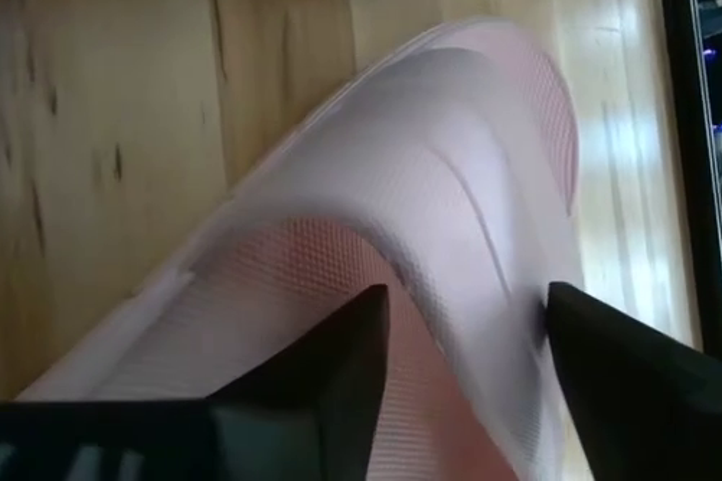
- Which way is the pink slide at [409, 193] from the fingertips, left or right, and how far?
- left by 1.5 cm
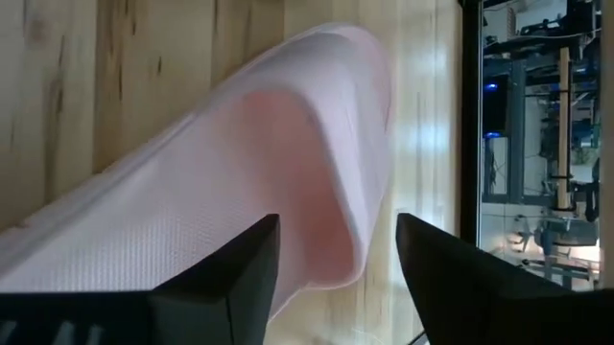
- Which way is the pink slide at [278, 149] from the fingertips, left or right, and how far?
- left by 2.9 cm
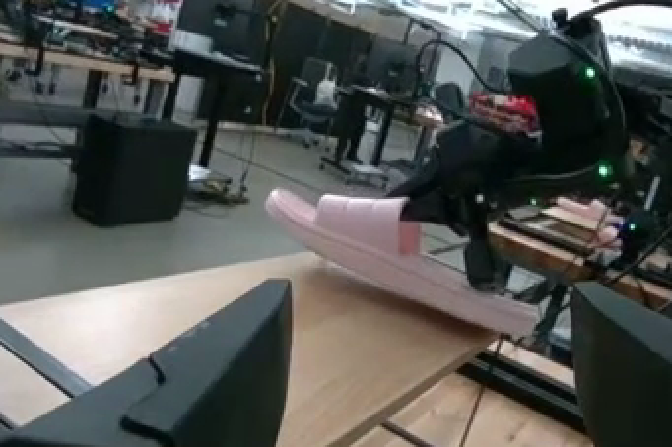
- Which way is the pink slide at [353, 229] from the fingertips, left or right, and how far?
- left by 3.5 cm
